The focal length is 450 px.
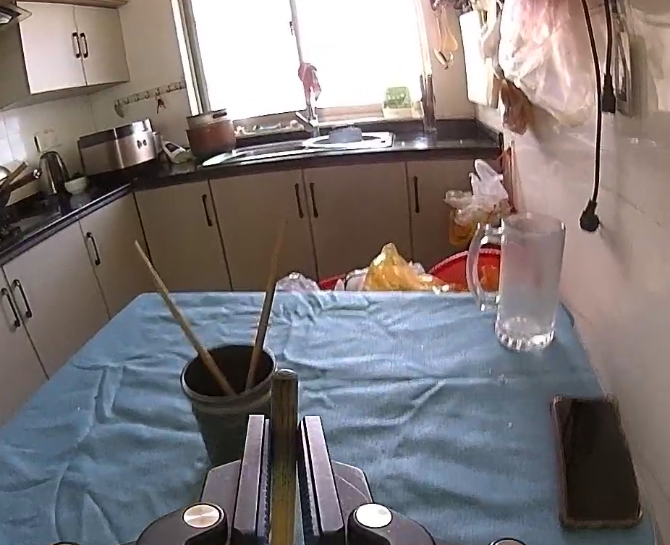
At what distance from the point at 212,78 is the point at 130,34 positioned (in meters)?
0.516

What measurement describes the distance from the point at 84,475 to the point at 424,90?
1.863 m

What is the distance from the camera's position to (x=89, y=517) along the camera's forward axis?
31.3cm

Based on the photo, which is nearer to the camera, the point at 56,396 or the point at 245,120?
the point at 56,396

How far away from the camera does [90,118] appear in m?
2.090

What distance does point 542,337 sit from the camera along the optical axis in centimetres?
51.2

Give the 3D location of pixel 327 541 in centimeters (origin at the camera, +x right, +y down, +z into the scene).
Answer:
(0.0, 4.8, 6.9)

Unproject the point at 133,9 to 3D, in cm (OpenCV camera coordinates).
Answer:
(-97.9, -139.8, 183.8)

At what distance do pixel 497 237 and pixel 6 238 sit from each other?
1.415 meters

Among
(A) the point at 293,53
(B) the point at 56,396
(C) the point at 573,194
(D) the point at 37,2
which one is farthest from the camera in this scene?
(A) the point at 293,53

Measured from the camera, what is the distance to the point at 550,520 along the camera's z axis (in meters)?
0.292

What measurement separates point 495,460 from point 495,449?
1.4 centimetres

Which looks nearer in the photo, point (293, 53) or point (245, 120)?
point (293, 53)

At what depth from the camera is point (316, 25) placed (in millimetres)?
1903

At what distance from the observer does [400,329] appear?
580mm

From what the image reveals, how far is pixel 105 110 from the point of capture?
6.846ft

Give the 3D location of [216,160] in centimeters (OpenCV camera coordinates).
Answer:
(-48.8, -48.1, 179.3)

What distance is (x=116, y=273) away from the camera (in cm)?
157.6

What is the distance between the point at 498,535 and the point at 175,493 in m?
0.283

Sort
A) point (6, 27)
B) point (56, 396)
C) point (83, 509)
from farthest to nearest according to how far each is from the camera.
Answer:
point (6, 27)
point (56, 396)
point (83, 509)

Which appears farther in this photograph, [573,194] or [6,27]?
[6,27]

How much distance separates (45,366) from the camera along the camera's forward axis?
115.7 cm

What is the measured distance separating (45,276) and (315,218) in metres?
0.965
